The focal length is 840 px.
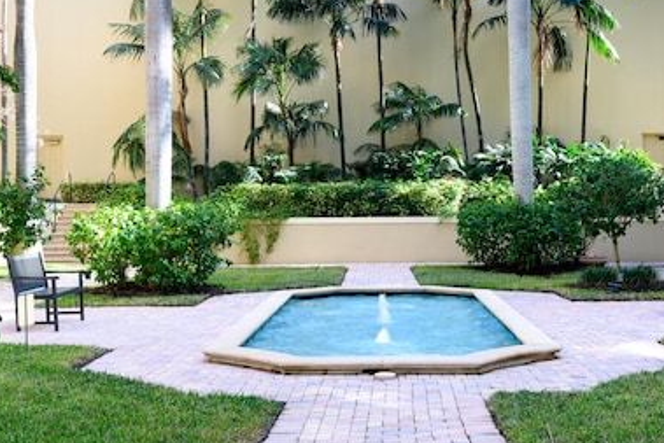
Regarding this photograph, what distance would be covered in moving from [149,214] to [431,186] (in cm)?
941

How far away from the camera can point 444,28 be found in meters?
27.0

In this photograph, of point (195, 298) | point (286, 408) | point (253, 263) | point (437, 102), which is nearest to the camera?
point (286, 408)

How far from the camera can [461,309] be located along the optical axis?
39.6 feet

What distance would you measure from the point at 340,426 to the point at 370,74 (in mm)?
22462

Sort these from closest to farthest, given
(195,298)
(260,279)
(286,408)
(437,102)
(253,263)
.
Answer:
(286,408) < (195,298) < (260,279) < (253,263) < (437,102)

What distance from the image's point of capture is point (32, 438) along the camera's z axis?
5.28m

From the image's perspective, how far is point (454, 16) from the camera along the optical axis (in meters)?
25.0

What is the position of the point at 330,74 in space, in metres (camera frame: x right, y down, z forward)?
(-0.04, -4.75, 27.05)

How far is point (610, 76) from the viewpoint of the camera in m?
26.6

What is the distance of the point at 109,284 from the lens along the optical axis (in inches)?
546

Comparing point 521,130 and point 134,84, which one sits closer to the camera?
point 521,130

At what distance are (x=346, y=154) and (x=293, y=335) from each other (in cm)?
1700

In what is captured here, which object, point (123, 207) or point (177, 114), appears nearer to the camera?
point (123, 207)

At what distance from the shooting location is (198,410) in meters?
5.99

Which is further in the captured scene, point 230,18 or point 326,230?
point 230,18

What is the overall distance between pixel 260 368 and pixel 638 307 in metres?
6.31

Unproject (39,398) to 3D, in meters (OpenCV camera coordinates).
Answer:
(-2.17, 1.31, 6.39)

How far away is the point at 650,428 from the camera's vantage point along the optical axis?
17.2ft

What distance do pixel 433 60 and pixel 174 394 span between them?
22.1 metres

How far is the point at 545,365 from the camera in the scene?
7.67m

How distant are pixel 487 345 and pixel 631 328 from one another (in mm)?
1789

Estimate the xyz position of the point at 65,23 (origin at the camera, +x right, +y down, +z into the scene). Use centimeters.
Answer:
(-856, -639, 2756)
